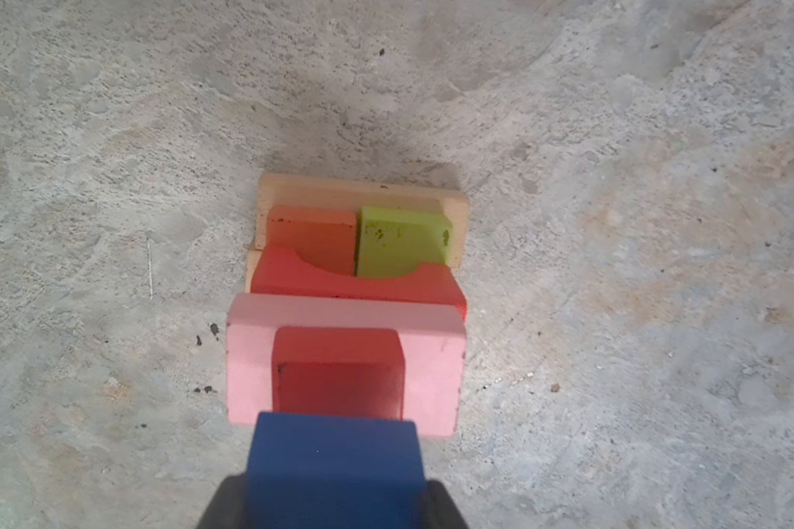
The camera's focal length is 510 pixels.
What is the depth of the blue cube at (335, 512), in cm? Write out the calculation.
Actual span ≈ 2.7 cm
Edges: (247, 506), (421, 518)
Span in pixels = √((421 - 247)² + (518 - 506)²) = 174 px
Distance from the camera = focal length · actual span / span in pixels = 510 · 2.7 / 174 = 7.9 cm
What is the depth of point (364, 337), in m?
0.12
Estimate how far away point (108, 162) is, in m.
0.19
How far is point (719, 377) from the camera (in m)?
0.21
